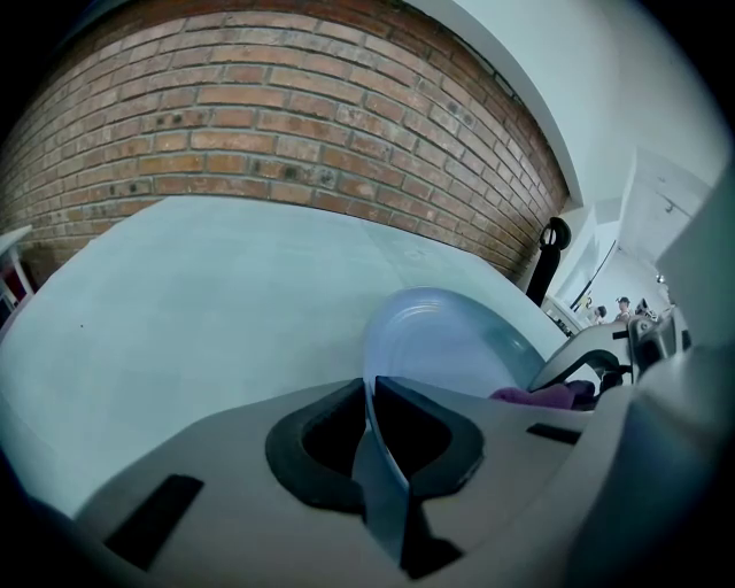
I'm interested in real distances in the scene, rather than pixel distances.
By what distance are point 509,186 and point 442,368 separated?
85.1 cm

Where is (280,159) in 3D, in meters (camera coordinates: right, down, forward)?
(-0.216, -0.329, 0.337)

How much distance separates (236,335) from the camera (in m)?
0.12

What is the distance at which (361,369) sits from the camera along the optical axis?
14.0cm

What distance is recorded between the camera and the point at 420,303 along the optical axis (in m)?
0.20

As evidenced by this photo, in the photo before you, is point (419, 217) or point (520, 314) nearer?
point (520, 314)

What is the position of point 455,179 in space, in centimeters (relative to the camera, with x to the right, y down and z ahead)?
(29.4, -38.4, 49.2)

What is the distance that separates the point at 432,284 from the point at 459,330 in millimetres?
121

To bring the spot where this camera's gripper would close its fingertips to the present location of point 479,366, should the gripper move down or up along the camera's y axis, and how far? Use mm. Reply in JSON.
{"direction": "down", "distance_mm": 29}

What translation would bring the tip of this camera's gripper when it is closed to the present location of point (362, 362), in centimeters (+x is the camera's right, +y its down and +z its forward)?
(-1.4, 0.7, 3.4)

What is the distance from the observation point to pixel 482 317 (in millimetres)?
209

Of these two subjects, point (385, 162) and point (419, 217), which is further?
point (419, 217)

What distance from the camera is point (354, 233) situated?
375mm

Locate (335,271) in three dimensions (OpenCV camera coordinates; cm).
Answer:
(-4.5, -2.9, 23.3)

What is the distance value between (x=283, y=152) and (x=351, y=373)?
49.3cm

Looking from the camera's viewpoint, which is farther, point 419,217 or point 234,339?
point 419,217

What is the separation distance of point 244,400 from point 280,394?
2.4 cm

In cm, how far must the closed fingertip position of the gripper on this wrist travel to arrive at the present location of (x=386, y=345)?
3.9

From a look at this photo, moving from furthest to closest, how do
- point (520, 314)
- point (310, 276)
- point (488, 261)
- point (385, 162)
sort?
point (488, 261), point (385, 162), point (520, 314), point (310, 276)

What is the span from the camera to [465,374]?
15.4 cm

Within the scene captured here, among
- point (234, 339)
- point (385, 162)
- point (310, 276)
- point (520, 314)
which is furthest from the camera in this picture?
point (385, 162)

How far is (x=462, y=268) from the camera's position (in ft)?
1.52

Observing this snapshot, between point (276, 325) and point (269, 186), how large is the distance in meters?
0.42

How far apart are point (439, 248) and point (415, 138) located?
0.35 meters

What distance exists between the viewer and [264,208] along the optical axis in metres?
0.34

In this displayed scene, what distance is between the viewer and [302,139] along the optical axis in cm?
32.3

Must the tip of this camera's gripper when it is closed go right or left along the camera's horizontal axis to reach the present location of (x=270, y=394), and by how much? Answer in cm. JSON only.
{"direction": "left", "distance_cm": 7.3}
